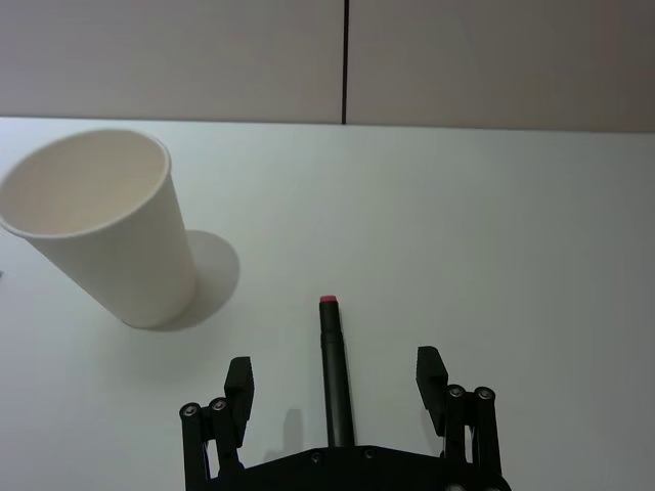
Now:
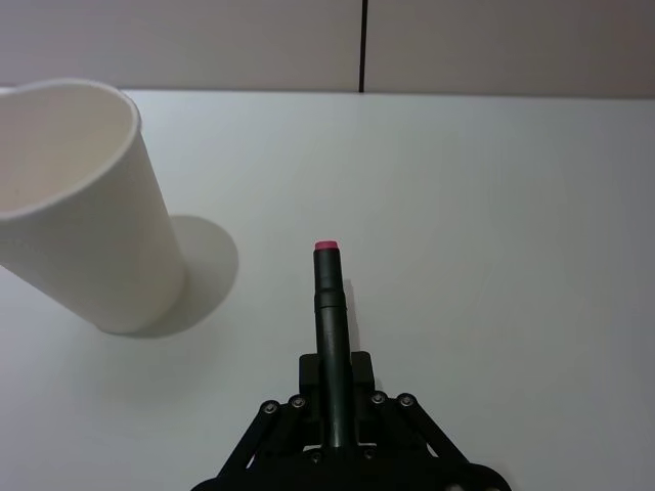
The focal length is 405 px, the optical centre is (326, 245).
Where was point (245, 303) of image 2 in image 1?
[246, 302]
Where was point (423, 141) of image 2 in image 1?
[395, 167]
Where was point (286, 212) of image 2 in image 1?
[279, 227]
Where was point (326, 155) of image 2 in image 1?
[314, 180]
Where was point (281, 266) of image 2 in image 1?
[276, 272]
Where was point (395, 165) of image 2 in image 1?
[371, 187]
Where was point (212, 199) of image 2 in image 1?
[217, 217]
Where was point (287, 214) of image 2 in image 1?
[280, 229]
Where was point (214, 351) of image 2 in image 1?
[221, 341]
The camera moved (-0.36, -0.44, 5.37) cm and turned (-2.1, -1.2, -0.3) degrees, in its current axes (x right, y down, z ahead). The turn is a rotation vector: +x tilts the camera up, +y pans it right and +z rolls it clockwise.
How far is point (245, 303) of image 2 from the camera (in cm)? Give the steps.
Match in image 1: (246, 302)
Lens distortion: small
Without the rotation = (246, 302) rotated by (2.1, 1.2, 0.3) degrees = (255, 286)
Parallax in y = 286 − 303 = -17 px
Pixels from centre = 286 − 245 = 41 px
Depth = (focal length × move down − pixels from centre × move ahead) / parallax = (405 × (-0.44) − 41 × 5.37) / (-17) = (-178.2 − 220.17) / (-17) = -398.37 / (-17) = 23.4 cm
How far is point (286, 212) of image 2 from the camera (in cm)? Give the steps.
Match in image 1: (279, 227)
Lens distortion: small
Without the rotation = (279, 227) rotated by (2.1, 1.2, 0.3) degrees = (288, 212)
Parallax in x = 288 − 286 = 2 px, too small to triangulate
Estimated depth ≈ 27.3 cm
